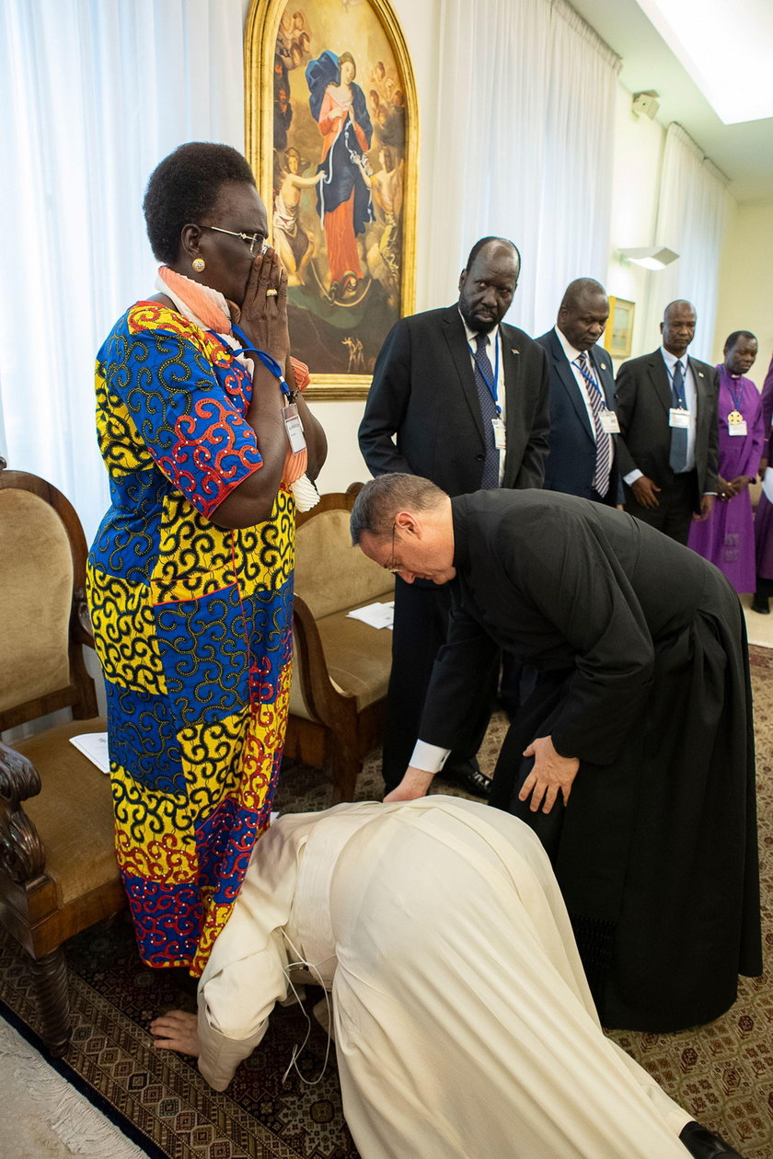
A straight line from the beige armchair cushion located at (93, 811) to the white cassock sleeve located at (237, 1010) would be 61 centimeters long.
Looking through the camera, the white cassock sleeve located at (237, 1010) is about 179 centimeters away.
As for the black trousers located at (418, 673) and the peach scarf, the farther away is the black trousers.
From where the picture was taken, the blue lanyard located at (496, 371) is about 320 centimeters away.
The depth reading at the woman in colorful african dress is 174 centimeters.
